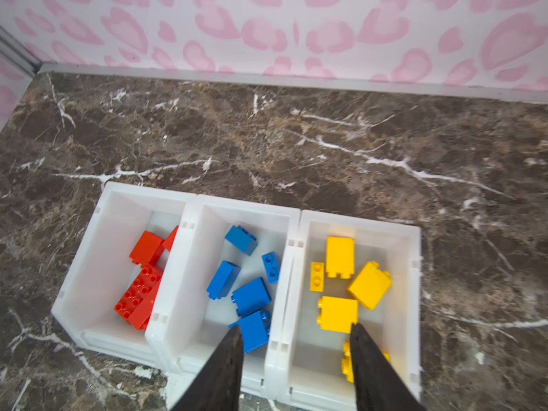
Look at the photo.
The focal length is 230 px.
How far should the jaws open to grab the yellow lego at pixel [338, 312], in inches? Around 1.6 inches.
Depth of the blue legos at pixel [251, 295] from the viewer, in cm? Around 28.3 centimetres.
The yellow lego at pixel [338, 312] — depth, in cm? Around 25.2 centimetres.
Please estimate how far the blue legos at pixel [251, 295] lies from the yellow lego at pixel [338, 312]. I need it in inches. Around 4.1 inches.
